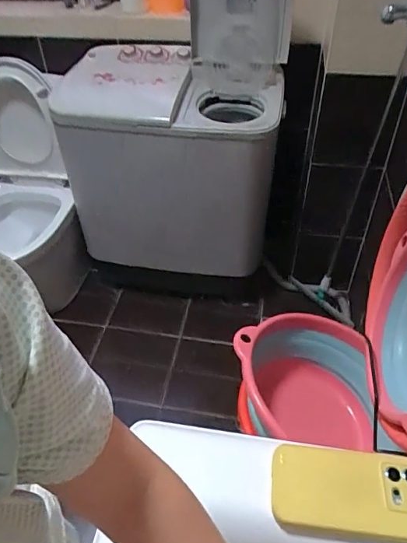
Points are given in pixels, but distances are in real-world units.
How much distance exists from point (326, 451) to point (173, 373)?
1.246 metres

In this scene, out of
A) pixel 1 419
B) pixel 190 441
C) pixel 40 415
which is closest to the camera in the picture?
pixel 1 419

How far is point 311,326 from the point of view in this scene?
0.977 meters

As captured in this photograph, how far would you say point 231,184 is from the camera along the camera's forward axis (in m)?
1.569

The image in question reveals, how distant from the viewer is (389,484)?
48.5 cm

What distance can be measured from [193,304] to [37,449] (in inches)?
67.83

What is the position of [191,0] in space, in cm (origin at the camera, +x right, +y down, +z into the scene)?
(-4.3, -101.0, 164.6)

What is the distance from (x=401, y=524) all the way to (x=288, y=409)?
0.555 m

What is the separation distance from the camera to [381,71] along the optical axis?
1439 millimetres

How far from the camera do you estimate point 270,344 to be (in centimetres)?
100.1

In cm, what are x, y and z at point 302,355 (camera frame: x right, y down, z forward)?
(22.6, 19.2, 100.7)

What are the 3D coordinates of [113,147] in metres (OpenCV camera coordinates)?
(-0.304, -0.418, 1.490)

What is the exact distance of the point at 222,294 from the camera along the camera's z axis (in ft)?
6.341

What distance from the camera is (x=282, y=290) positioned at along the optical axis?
1.965 m

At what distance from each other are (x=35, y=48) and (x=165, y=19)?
0.524 m

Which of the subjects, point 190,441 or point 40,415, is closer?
point 40,415

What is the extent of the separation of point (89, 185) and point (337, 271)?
1069 mm

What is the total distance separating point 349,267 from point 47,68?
146.1cm

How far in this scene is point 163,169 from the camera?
1.531 meters

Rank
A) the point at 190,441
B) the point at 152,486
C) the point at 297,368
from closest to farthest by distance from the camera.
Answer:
the point at 152,486
the point at 190,441
the point at 297,368

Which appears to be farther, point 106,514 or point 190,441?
point 190,441

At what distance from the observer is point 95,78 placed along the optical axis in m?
1.573

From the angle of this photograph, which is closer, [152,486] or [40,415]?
[40,415]
